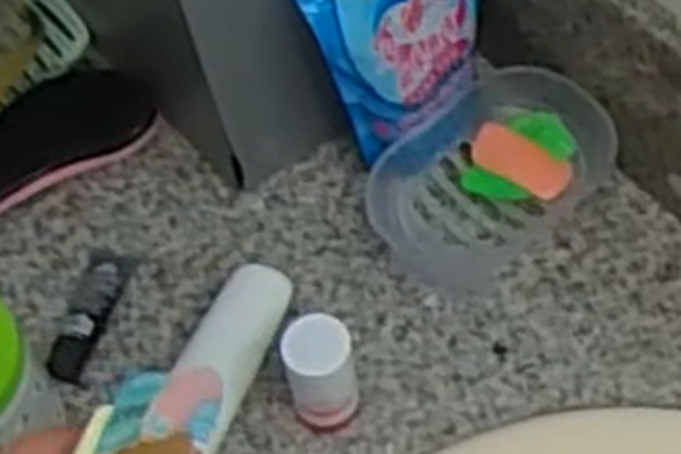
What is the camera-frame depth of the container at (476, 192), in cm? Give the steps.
Edge pixels: (397, 266), (587, 92)
Physical size across the line of sight ~ 15.3 cm
Apparent size = sqrt((587 - 397)**2 + (266 - 92)**2) = 258 px
Focal length ~ 1380 px
Distance = focal length * physical size / apparent size = 1380 * 15.3 / 258 = 81.8 cm
